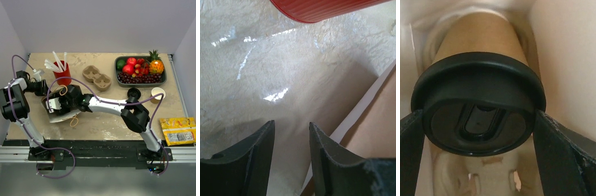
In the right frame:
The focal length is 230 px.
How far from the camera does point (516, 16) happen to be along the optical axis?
0.730 feet

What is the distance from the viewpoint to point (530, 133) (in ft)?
0.497

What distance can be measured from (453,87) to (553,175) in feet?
0.216

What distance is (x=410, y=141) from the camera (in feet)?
0.366

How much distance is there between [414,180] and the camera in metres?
0.119

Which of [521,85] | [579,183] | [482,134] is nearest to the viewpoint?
[579,183]

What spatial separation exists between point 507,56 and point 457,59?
0.096 ft

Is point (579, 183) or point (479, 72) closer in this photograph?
point (579, 183)

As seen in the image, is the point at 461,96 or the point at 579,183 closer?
the point at 579,183

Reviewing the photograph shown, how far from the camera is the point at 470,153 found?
16.5 centimetres

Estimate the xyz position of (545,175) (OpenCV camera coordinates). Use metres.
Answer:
(0.025, 0.040, 0.121)

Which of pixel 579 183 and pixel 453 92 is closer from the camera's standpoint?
pixel 579 183

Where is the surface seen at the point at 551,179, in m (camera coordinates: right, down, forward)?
(0.026, 0.039, 0.112)

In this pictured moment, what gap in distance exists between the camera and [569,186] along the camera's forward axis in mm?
90

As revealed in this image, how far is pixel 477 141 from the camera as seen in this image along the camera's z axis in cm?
15.5

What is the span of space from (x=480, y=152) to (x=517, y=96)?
0.195 feet

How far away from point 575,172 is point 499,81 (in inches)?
2.39

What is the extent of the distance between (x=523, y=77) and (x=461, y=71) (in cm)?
3.6

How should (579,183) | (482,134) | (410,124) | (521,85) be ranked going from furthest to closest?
1. (482,134)
2. (521,85)
3. (410,124)
4. (579,183)

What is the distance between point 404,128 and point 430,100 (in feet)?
0.083

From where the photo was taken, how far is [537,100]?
143 mm

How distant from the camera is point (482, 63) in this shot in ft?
0.399

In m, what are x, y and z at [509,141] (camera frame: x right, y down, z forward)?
(0.008, 0.030, 0.158)
